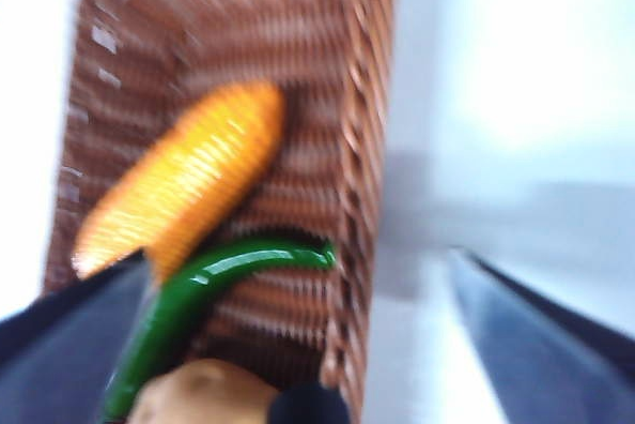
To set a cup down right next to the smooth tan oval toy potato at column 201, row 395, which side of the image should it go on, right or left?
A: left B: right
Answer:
A
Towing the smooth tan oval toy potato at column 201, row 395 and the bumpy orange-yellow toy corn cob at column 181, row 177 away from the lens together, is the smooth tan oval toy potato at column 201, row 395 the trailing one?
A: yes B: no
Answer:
A
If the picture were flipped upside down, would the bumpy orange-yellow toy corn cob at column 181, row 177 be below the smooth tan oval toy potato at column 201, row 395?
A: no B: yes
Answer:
B
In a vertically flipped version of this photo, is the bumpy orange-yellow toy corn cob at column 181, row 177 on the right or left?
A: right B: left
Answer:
B
